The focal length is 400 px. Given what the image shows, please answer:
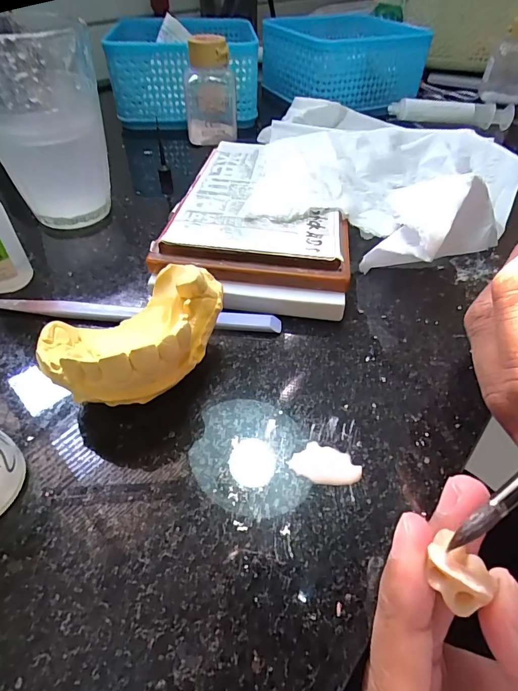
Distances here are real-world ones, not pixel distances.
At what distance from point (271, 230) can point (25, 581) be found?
0.548 feet

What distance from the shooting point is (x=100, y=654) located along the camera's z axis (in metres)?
0.102

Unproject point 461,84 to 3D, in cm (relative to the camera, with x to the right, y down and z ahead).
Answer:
(24.2, -31.3, 47.6)

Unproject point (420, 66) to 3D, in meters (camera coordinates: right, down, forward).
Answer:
(0.158, -0.273, 0.390)

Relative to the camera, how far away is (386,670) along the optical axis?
98mm

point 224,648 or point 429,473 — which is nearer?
point 224,648

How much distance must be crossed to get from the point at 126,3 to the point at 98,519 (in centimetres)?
70.5

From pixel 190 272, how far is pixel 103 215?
11.7cm

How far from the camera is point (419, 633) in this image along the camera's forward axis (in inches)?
3.80

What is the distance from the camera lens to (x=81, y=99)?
8.02 inches

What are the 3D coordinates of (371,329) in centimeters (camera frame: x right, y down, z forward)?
(5.3, -0.8, 18.7)

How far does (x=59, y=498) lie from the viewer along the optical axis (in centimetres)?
12.9

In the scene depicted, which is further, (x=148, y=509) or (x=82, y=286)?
(x=82, y=286)

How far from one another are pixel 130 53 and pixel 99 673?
398 millimetres

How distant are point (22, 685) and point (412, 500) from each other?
0.118 m

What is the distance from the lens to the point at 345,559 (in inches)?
4.66

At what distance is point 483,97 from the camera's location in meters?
0.423

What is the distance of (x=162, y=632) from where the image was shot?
10.5cm

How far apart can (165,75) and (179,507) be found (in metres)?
0.357

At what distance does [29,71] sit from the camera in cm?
18.0

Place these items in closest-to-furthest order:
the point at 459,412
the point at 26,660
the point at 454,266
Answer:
the point at 26,660
the point at 459,412
the point at 454,266

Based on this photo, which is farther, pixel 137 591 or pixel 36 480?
pixel 36 480

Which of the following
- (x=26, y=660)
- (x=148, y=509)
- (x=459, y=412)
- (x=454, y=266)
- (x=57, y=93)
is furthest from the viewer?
(x=454, y=266)
